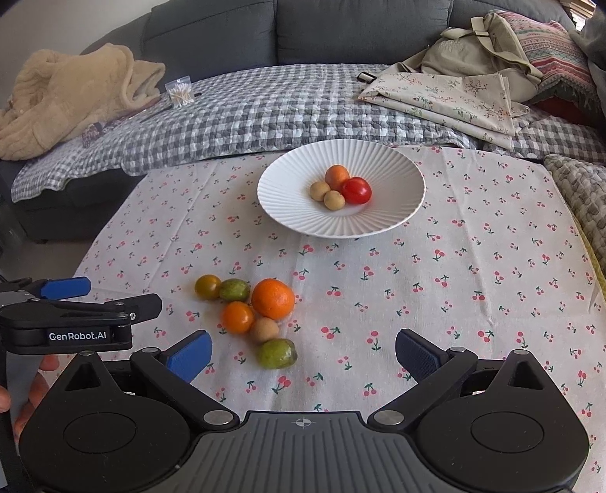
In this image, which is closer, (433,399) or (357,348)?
(433,399)

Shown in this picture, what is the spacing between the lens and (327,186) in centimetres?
38.1

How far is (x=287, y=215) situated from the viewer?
0.343 meters

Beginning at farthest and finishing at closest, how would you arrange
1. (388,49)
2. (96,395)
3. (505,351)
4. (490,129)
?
(388,49)
(490,129)
(505,351)
(96,395)

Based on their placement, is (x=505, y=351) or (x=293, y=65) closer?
(x=505, y=351)

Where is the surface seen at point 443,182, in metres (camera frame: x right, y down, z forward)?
(0.214, -0.101, 0.400)

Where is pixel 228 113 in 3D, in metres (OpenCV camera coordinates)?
(-0.154, -0.279, 0.547)

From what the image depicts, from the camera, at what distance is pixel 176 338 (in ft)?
0.940

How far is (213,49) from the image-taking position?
2.790 ft

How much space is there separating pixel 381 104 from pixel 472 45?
40.9 cm

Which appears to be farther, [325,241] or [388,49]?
[388,49]

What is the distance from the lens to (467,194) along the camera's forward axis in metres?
0.373

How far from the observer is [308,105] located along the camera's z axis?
1.706ft

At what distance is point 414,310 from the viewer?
0.873 ft

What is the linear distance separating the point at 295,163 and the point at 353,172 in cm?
8.5

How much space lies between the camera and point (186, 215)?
0.436 metres

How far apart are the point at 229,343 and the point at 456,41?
88.0cm

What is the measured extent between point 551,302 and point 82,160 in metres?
1.101

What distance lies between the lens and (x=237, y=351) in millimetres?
267

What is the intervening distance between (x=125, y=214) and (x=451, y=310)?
54.3cm

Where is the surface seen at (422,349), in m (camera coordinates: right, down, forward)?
(0.044, 0.038, 0.096)

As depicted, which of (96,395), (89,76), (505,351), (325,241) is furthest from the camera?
(89,76)

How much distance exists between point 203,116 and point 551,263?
669 millimetres
